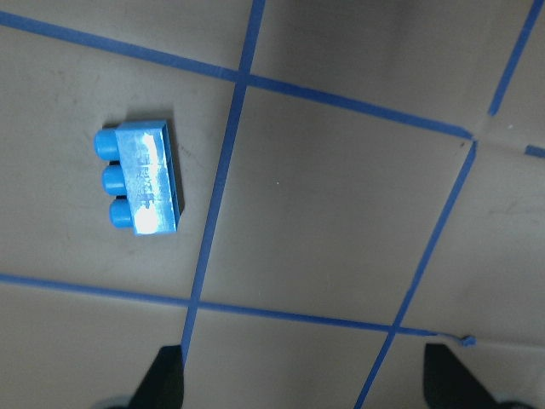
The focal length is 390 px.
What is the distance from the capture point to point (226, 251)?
0.40 meters

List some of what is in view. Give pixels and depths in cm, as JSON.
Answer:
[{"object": "blue brick", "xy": [146, 176], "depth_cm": 32.8}]

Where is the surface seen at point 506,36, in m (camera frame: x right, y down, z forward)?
(0.208, -0.153, 0.353)

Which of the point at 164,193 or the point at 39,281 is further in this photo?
the point at 39,281

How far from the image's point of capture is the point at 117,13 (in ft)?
1.01

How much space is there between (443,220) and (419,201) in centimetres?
3.8

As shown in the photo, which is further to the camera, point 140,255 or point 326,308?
point 326,308

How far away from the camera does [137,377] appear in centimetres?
45.2

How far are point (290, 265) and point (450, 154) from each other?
0.20m

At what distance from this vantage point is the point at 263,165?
1.217 feet

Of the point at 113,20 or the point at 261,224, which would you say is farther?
the point at 261,224

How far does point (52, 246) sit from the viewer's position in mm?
375

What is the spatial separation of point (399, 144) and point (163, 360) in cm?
31.5

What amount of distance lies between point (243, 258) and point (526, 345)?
40.0cm

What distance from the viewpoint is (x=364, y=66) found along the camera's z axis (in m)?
0.35

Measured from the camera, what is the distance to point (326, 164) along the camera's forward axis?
379 mm

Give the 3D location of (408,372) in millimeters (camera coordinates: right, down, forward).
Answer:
(171, 213, 506)

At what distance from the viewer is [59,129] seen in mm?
335
